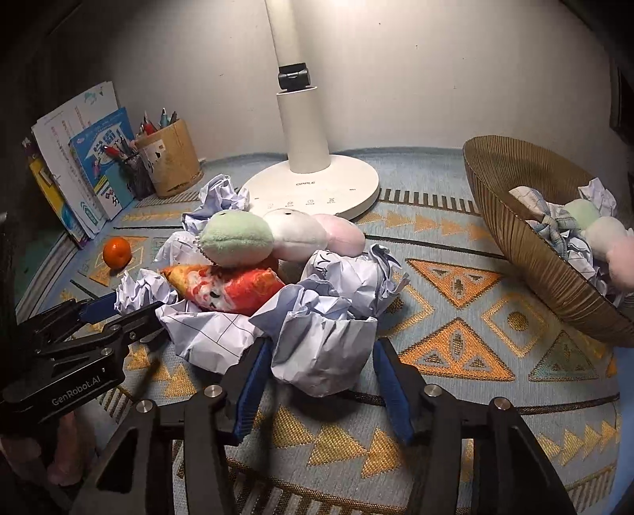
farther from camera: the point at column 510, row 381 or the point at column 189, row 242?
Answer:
Farther: the point at column 189, row 242
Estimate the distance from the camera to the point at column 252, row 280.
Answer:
It's roughly 11.7 cm from the lens.
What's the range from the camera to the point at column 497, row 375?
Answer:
Maybe 11.1 cm.
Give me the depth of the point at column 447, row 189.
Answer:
Close to 24.2 cm.
